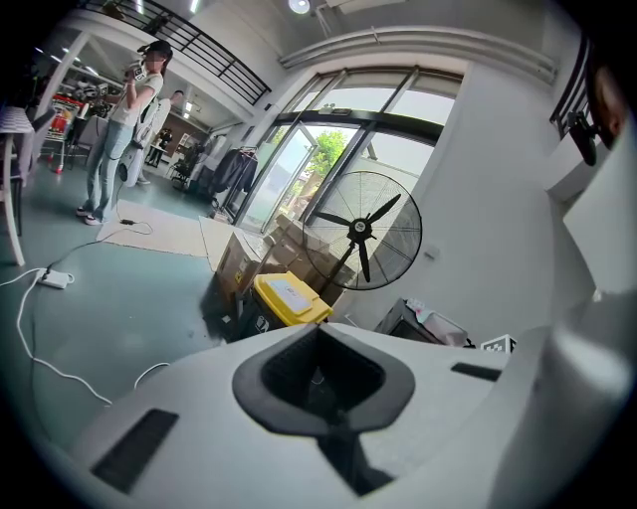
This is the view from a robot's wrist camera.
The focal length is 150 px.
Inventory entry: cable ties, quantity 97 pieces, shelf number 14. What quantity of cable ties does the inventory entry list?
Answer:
The entry lists 97 pieces of cable ties.
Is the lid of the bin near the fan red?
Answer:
No, the lid is yellow.
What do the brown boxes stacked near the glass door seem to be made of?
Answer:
They seem to be made of cardboard.
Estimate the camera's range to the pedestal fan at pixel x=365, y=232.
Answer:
approximately 0.94 metres
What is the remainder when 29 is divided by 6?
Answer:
The remainder is 5.
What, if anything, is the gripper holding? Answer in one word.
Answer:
Nothing
